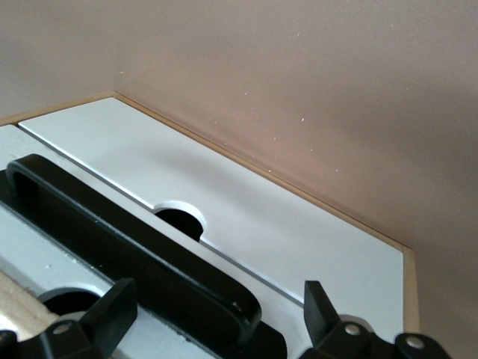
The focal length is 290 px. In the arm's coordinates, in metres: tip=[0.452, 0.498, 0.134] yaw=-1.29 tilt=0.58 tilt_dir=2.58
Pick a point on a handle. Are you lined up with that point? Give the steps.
Handle: pixel (134, 232)
Spot straight below the gripper: (221, 286)
Offset right in the image ≈ -0.032 m
Offset up in the image ≈ 0.046 m
Image right, in the arm's axes = (cos(yaw), sin(yaw)) = (cos(-1.29), sin(-1.29)) = (0.277, -0.961)
Image up, in the arm's axes = (-sin(yaw), cos(yaw)) = (0.961, 0.277)
Move = offset right * image right + offset up * image up = -0.032 * (0.277, -0.961) + 0.046 * (0.961, 0.277) = (0.035, 0.043) m
New position = tip + move = (0.452, 0.498) + (0.035, 0.043) = (0.487, 0.541) m
Length of the move = sqrt(0.035^2 + 0.043^2) = 0.055 m
Lined up (within 0.02 m)? 0.055 >= 0.02, so no
